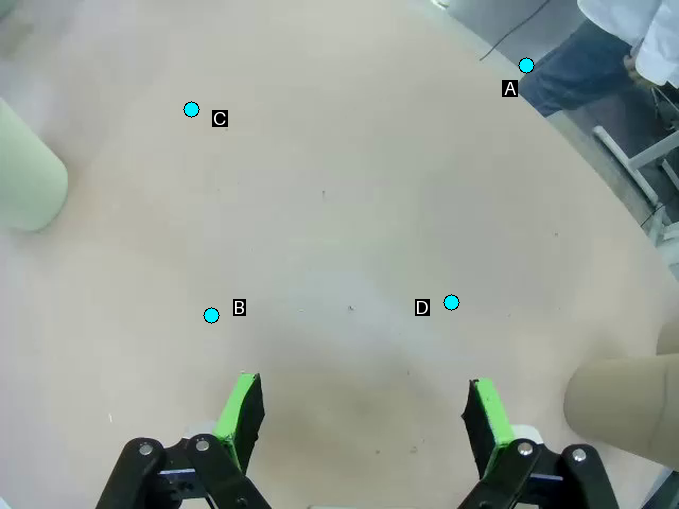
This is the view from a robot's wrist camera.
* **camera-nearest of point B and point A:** Point B.
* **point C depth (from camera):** 0.263 m.
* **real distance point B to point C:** 0.160 m.
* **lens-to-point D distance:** 0.264 m.
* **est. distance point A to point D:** 1.685 m.
